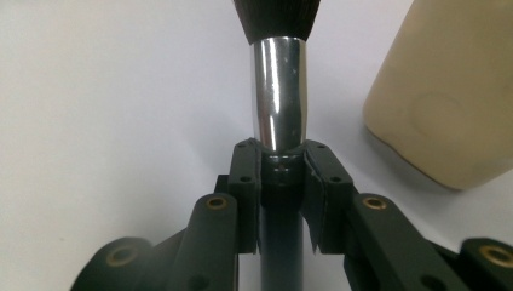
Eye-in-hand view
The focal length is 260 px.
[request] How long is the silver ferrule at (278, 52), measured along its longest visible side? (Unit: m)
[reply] 0.034
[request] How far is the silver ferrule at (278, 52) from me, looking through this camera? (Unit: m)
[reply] 0.078
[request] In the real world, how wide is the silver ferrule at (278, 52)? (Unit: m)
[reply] 0.017
